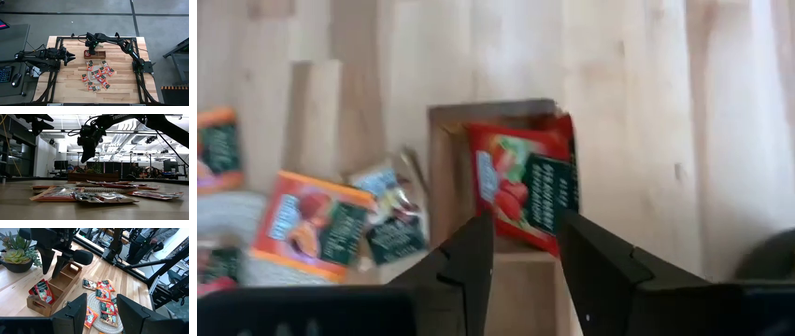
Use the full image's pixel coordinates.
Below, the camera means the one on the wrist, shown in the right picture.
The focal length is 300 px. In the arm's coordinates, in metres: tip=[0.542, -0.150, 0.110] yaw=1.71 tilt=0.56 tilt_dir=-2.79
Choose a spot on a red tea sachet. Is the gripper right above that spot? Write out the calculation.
Red tea sachet: at (524, 187)
Spot straight below the gripper: (534, 221)
Error right in the image ≈ -0.004 m
Error up in the image ≈ 0.016 m
Image right, in the arm's axes = (cos(yaw), sin(yaw)) = (cos(1.71), sin(1.71)) = (-0.139, 0.990)
Image up, in the arm's axes = (-sin(yaw), cos(yaw)) = (-0.990, -0.139)
Move = error right × image right + error up × image up = -0.004 × (-0.139, 0.990) + 0.016 × (-0.990, -0.139) = (-0.015, -0.006) m
Target = tip + move = (0.542, -0.150) + (-0.015, -0.006) = (0.527, -0.156) m
Distance to move = √((-0.015)² + (-0.006)²) = 0.016 m
Lined up (within 0.02 m)? 0.016 < 0.02, so yes
